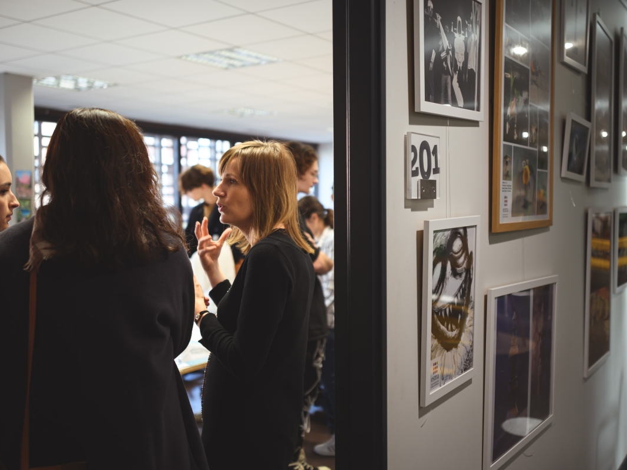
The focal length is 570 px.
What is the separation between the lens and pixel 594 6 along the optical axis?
261cm

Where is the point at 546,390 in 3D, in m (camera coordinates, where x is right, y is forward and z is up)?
(0.88, 2.16, -0.59)

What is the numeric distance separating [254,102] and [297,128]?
3312 mm

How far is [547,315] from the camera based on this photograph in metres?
2.16

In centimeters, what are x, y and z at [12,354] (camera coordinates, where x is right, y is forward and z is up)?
(-52, 99, -21)

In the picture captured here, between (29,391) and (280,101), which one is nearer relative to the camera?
(29,391)

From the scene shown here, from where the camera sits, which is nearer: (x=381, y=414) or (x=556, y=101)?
(x=381, y=414)

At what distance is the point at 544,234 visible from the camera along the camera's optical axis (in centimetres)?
216

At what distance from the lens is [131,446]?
1.06 m

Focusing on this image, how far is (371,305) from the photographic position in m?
1.27

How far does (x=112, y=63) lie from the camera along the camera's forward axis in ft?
18.2

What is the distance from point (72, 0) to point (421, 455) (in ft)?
12.0

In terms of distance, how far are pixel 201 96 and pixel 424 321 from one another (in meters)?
6.52

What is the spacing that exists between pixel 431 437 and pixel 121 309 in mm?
893

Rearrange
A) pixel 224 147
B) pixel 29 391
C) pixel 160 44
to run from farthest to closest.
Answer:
1. pixel 224 147
2. pixel 160 44
3. pixel 29 391

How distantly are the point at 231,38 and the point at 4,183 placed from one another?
344 cm

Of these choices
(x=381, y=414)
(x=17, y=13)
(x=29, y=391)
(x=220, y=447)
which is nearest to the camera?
(x=29, y=391)

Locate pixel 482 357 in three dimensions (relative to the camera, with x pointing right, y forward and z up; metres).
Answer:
(0.52, 1.75, -0.38)

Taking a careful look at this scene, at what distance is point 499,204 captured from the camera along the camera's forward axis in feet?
5.76

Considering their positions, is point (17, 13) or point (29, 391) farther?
point (17, 13)

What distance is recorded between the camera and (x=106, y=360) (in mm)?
1035

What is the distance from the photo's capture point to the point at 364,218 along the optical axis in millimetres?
1265

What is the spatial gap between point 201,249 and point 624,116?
8.45 ft
